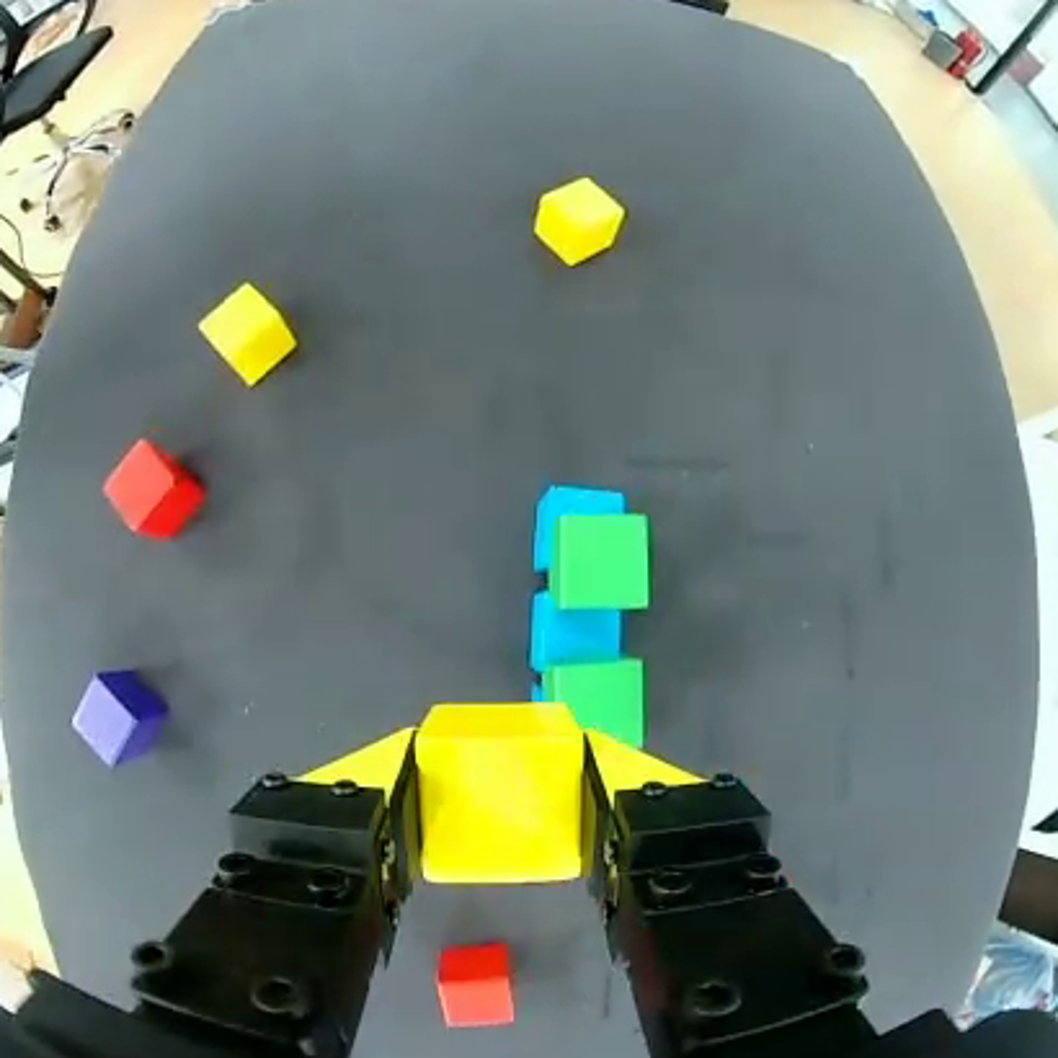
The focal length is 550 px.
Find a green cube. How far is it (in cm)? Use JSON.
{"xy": [597, 563], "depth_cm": 17.4}
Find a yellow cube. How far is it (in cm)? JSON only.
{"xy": [581, 220], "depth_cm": 22.8}
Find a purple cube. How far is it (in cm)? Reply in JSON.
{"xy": [122, 713], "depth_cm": 17.5}
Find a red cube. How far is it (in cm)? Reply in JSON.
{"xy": [150, 486], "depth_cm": 19.0}
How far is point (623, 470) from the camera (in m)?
0.240
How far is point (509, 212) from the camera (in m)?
0.256
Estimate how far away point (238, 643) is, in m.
0.214
